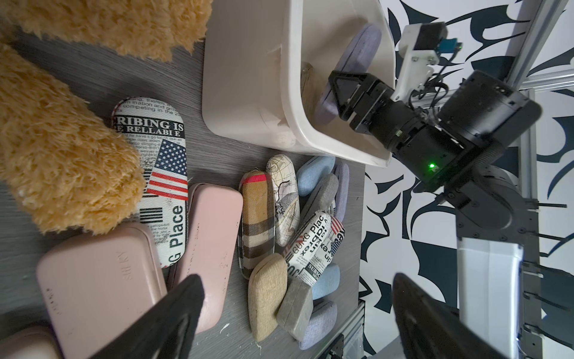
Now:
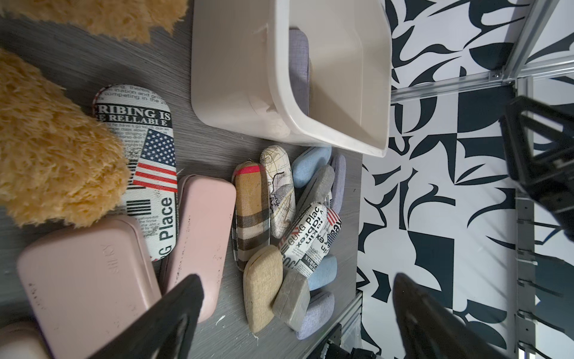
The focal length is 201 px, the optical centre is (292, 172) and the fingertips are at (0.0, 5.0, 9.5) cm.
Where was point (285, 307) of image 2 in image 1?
[289, 317]
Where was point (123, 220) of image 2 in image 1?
[136, 228]
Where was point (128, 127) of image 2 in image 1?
[144, 138]
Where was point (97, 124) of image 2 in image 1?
[117, 135]
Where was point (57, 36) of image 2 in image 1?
[81, 52]
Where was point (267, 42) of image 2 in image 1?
[280, 61]
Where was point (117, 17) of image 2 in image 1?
[145, 40]
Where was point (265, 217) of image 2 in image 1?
[270, 226]
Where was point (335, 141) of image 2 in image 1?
[340, 153]
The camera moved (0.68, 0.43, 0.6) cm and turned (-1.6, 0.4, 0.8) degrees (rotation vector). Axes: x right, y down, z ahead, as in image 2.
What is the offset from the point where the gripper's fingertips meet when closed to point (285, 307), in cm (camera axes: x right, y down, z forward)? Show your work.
Match in image 1: (289, 317)
Lens distortion: small
Corrected for the turn = (289, 317) rotated by (1.6, -0.4, -0.8) degrees = (290, 309)
Parallax in x = 290 - 285 = 5 px, too small to triangulate
Depth by eye ≈ 30.1 cm
Right of the camera ≈ -1.0 cm
Down from the camera ≈ 19.0 cm
Offset = (right, down, depth) - fingertips = (-1.0, 19.0, 30.1) - (0.0, 5.0, 9.5) = (-1.0, 14.0, 20.6) cm
Would closing now pinch that exact spot? no
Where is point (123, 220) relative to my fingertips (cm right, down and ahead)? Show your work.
Match in image 1: (136, 228)
Lens distortion: small
Corrected for the turn = (136, 228) rotated by (1.6, -0.4, -0.8) degrees = (136, 224)
Parallax in x = 136 - 123 = 13 px
Pixels from centre = 136 - 292 = -156 px
Depth = (focal length * move right - pixels from centre * move ahead) / parallax = (201 * 0.68 - (-156) * 0.6) / 13 = (136.68 - (-93.6)) / 13 = 230.28 / 13 = 17.7 cm
Right of the camera ≈ -15.0 cm
Down from the camera ≈ 4.0 cm
Offset = (right, down, depth) - fingertips = (-15.0, 4.0, 17.7) - (0.0, 5.0, 9.5) = (-15.0, -1.0, 8.2) cm
Would closing now pinch that exact spot? no
